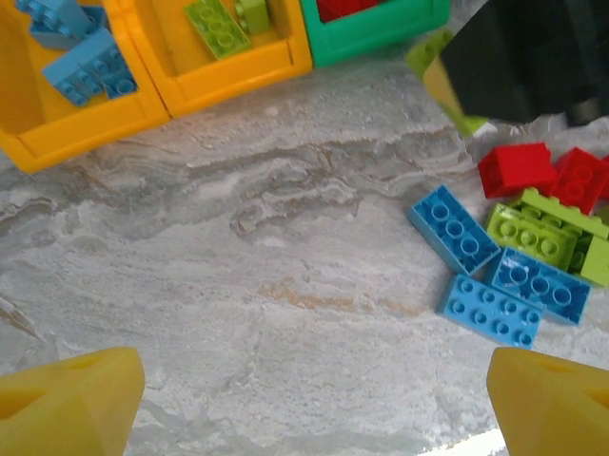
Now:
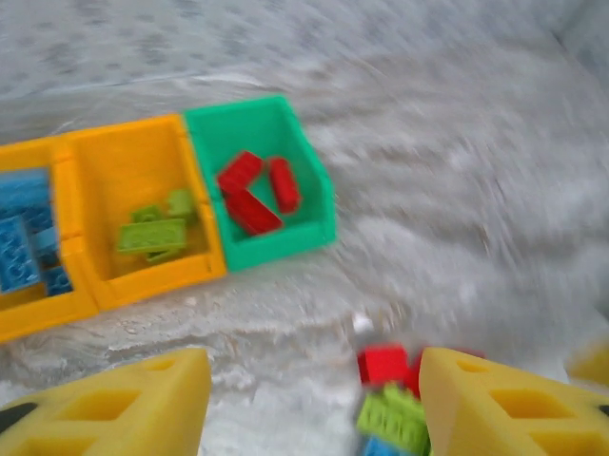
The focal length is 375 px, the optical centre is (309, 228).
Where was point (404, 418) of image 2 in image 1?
[544, 228]
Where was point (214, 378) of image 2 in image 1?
[309, 193]
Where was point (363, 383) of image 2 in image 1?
[488, 193]
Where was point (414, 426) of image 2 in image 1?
[557, 236]
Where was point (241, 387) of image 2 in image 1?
[341, 201]
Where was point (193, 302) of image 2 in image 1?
[275, 112]
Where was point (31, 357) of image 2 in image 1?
[108, 177]
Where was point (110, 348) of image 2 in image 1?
[189, 165]
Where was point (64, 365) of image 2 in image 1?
[142, 184]
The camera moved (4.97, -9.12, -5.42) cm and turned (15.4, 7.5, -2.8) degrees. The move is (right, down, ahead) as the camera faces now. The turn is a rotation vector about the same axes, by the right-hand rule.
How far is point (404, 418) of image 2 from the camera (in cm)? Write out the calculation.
Match in image 1: (544, 228)
Lens distortion: small
Corrected for the turn = (544, 228) rotated by (-15.4, -7.5, 2.8) degrees = (485, 338)
Parallax in x = 485 − 404 = 81 px
Pixels from centre = 485 − 309 = 176 px
Depth = (focal length × move right − pixels from centre × move ahead) / parallax = (375 × 4.97 − 176 × (-5.42)) / 81 = (1863.75 − (-953.92)) / 81 = 2817.67 / 81 = 34.8 cm
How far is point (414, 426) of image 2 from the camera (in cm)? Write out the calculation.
Match in image 1: (557, 236)
Lens distortion: small
Corrected for the turn = (557, 236) rotated by (-15.4, -7.5, 2.8) degrees = (498, 346)
Parallax in x = 498 − 414 = 84 px
Pixels from centre = 498 − 309 = 189 px
Depth = (focal length × move right − pixels from centre × move ahead) / parallax = (375 × 4.97 − 189 × (-5.42)) / 84 = (1863.75 − (-1024.38)) / 84 = 2888.13 / 84 = 34.4 cm
